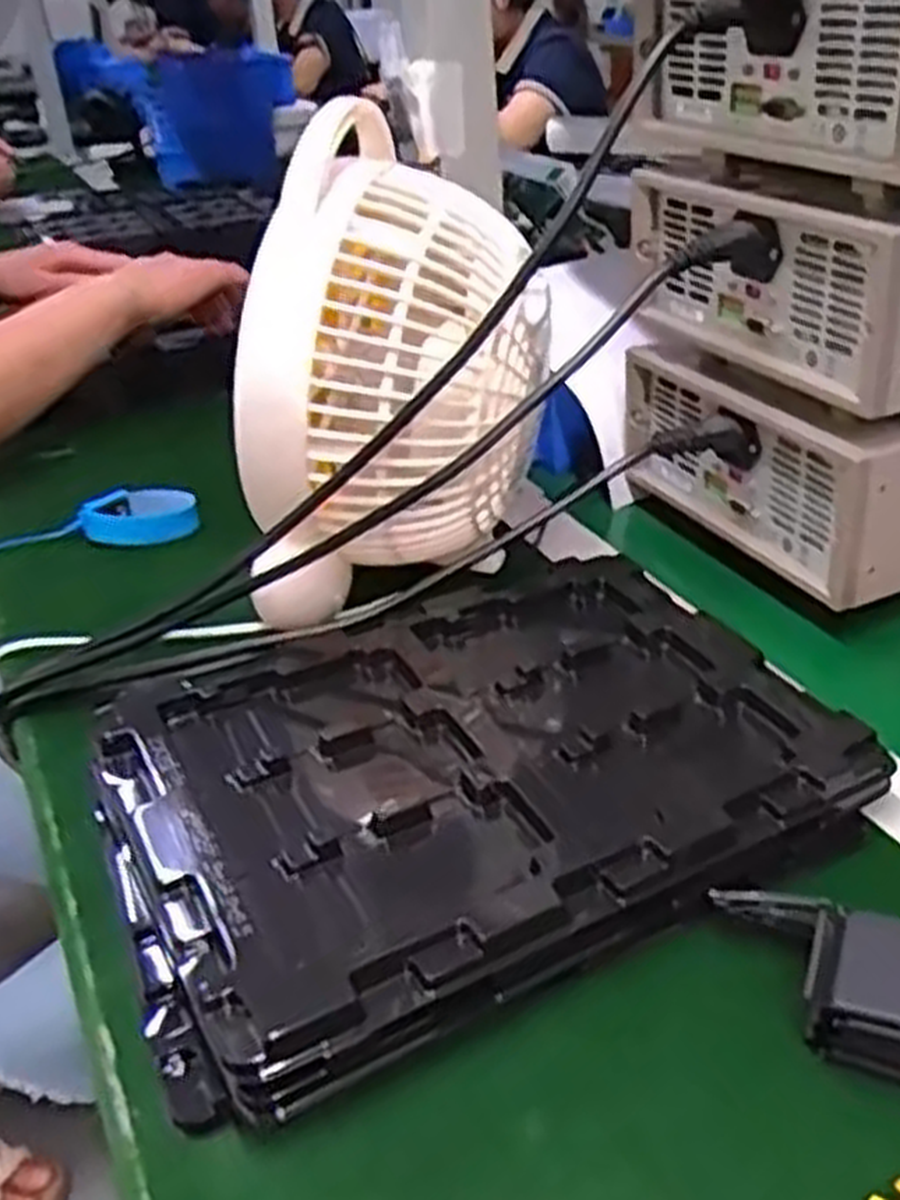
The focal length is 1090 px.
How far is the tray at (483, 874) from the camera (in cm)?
45.9
